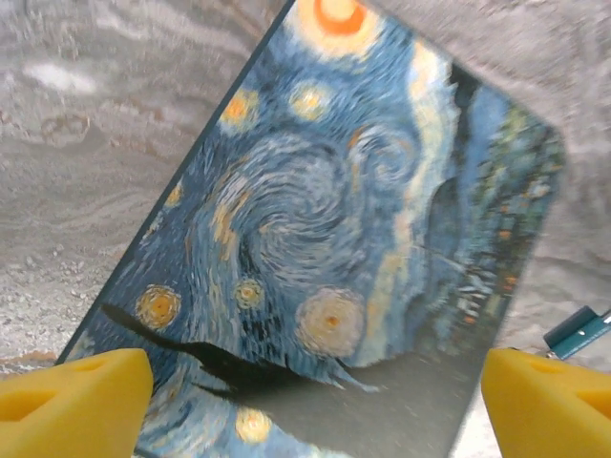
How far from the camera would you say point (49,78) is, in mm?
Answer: 185 mm
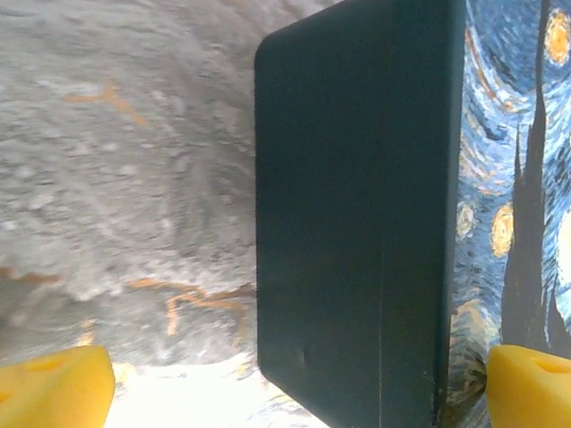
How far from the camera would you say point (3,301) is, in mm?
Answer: 102 mm
